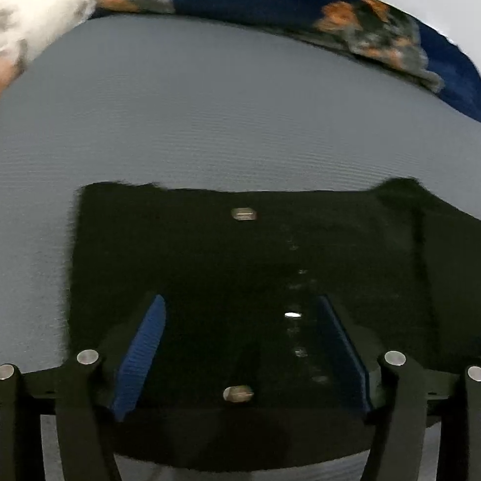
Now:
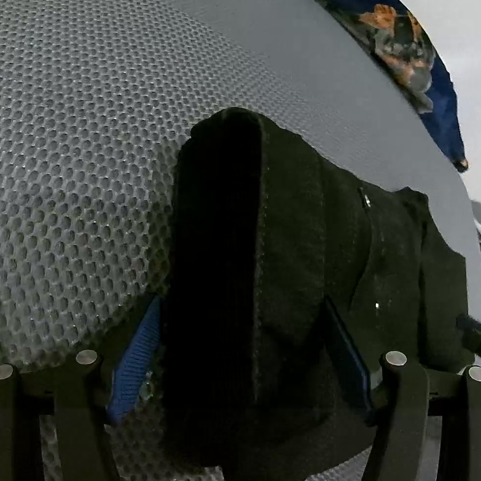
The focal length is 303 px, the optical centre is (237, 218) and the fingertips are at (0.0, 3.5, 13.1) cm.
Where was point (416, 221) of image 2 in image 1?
[399, 212]
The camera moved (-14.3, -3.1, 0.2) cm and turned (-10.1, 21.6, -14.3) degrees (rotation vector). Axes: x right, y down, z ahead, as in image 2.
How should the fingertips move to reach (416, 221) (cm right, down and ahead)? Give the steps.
Same point in image 1: (399, 212)
Lens distortion: too large to triangulate
Estimated depth ≈ 28.2 cm
Right of the camera ≈ 19.0 cm
Down from the camera ≈ 0.4 cm
From the fingertips = (right, down, depth) - fingertips = (19.0, 0.4, 28.2) - (0.0, 3.5, 13.1) = (19.0, -3.1, 15.1) cm
Between the fingers? no
